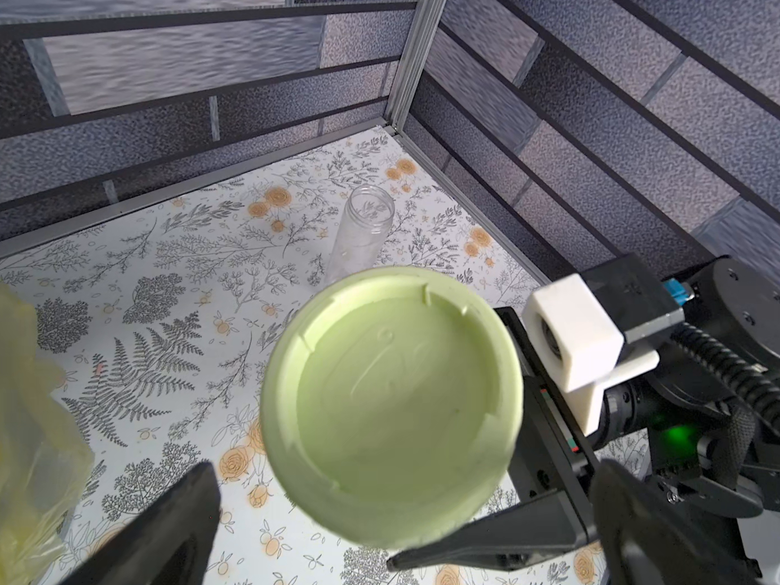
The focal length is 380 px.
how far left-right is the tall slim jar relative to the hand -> 0.040m to the left
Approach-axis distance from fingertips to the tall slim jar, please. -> 0.320m
